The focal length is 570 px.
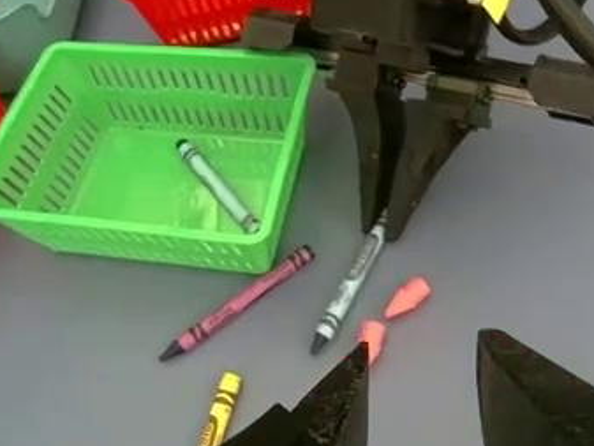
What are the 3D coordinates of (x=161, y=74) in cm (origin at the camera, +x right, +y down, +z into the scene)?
(-7.4, -8.1, 32.8)

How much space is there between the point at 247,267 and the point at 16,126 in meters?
0.140

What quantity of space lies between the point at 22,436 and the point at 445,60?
0.262 metres

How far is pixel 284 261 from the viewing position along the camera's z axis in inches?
11.56

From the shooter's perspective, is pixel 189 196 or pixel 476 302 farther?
pixel 189 196

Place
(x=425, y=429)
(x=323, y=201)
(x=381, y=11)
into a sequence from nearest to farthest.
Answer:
(x=381, y=11), (x=425, y=429), (x=323, y=201)

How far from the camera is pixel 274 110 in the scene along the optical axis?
32.6cm

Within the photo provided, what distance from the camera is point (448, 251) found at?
288 mm

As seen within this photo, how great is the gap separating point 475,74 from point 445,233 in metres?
0.083

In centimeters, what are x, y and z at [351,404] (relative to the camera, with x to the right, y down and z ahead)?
(0.7, 2.3, 7.2)

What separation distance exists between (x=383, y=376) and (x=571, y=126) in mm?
183

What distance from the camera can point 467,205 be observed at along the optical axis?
0.301m

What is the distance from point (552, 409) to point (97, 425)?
249mm

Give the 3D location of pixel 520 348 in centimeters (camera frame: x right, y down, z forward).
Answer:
(3.7, 2.1, 9.0)

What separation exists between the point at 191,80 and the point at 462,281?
0.600 feet

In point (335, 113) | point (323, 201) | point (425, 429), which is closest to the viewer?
point (425, 429)

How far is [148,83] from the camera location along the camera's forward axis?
1.100 ft

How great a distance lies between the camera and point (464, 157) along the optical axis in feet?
1.042

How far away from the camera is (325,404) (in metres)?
0.072

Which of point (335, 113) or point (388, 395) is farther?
point (335, 113)

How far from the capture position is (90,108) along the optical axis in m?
0.355

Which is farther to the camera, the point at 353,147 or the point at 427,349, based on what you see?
the point at 353,147

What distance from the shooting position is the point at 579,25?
0.157 meters
